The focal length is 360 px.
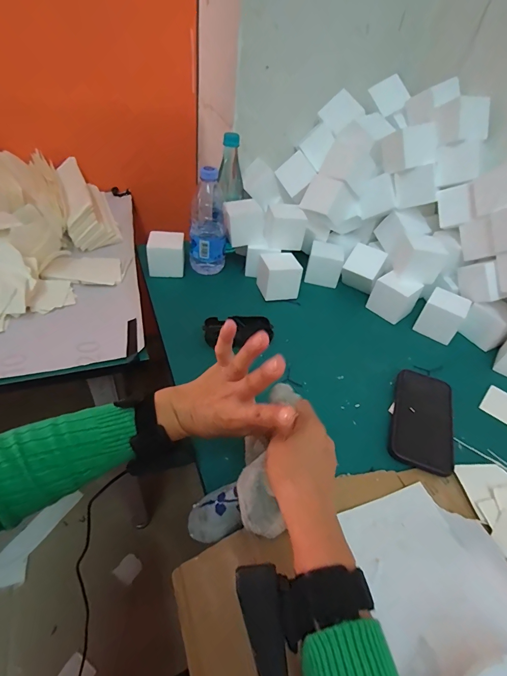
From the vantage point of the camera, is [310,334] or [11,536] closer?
[310,334]

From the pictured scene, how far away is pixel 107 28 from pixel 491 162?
2.666 feet

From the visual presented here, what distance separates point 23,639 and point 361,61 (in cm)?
150.9

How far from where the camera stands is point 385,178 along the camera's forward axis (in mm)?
674

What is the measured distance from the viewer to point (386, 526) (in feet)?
1.284

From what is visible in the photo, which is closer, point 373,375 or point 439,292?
point 373,375

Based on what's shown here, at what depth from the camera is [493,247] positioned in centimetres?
59.6

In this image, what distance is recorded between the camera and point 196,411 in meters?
0.348

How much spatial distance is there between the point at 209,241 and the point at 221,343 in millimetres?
413

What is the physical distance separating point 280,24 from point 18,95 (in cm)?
86.5

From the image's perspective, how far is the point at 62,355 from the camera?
0.540m

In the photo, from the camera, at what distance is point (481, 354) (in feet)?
2.095

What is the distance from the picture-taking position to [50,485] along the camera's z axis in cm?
33.2

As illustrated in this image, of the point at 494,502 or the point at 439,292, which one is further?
the point at 439,292

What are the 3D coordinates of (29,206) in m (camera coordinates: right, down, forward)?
(-0.423, -0.249, 0.671)

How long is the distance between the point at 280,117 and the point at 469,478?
73.1cm

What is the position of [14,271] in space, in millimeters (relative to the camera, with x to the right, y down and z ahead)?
(-385, -107, 572)

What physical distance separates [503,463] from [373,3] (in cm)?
80.1

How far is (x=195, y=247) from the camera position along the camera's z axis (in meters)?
0.699

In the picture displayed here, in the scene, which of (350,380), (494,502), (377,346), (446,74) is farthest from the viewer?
(446,74)

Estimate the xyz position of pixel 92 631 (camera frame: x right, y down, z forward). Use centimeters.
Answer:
(-40.9, 74.6, 90.2)

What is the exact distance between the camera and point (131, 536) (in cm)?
104.8

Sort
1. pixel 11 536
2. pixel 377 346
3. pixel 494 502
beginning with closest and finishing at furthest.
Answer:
pixel 494 502
pixel 377 346
pixel 11 536
